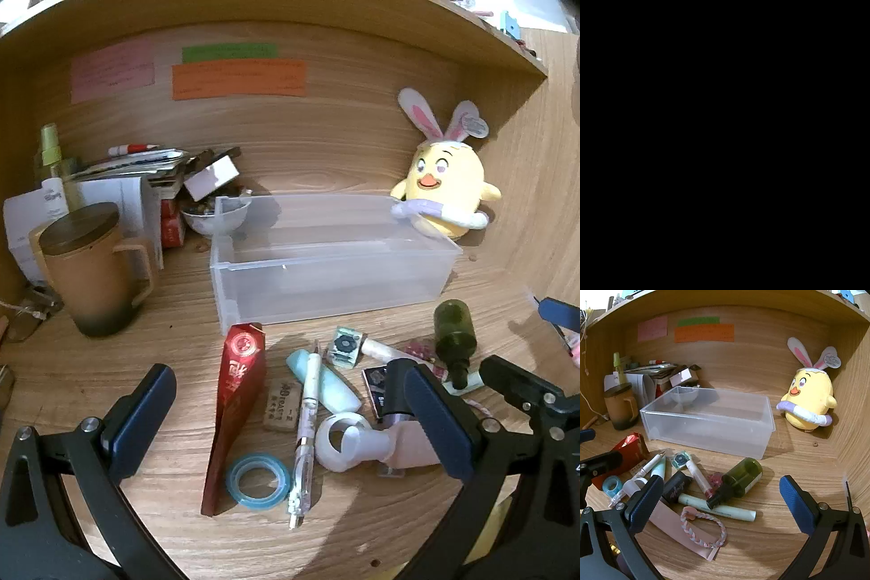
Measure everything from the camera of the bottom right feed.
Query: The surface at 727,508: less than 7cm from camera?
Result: No.
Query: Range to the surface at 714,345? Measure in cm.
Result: Close to 38.0cm.
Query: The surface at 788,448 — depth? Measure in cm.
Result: Around 29.0cm.
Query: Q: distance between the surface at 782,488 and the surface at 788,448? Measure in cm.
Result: It comes to 21.3cm.
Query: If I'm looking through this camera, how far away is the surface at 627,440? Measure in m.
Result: The surface at 627,440 sits about 0.199m away.
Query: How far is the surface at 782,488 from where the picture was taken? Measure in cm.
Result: 10.1cm from the camera.
